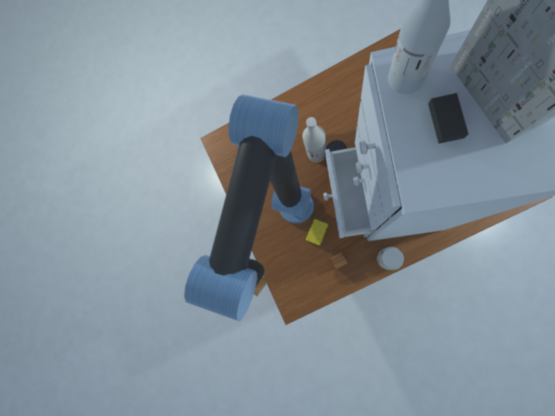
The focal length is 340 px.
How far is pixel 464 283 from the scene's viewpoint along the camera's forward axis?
5.660 ft

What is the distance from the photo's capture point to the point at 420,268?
177.2 cm

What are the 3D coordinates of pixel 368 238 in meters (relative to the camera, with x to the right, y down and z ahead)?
(0.320, 0.108, 1.187)

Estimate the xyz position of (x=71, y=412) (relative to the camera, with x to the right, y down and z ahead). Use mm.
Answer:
(-1209, 1201, 1982)

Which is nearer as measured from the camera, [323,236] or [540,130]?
[540,130]

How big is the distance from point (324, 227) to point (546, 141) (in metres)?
0.78

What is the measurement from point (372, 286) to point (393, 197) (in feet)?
4.41

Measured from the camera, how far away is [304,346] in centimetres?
181.3

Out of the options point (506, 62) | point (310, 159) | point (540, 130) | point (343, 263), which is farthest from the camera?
point (310, 159)

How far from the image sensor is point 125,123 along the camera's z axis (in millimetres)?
2232

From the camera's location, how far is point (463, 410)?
1638mm

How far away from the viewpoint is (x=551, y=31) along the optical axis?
0.37 m

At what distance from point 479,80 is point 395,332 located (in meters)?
1.51

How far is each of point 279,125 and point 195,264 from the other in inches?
12.03

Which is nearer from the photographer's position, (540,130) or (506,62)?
(506,62)

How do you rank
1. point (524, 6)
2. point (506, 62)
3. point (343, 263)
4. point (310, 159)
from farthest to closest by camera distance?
point (310, 159)
point (343, 263)
point (506, 62)
point (524, 6)

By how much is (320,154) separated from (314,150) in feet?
0.22

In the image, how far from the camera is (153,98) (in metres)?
2.22

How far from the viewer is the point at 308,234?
4.114 ft

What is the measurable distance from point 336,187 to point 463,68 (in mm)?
530

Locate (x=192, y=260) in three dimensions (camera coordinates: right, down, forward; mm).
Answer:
(-502, 310, 2000)

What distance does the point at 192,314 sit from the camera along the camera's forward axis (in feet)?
6.39
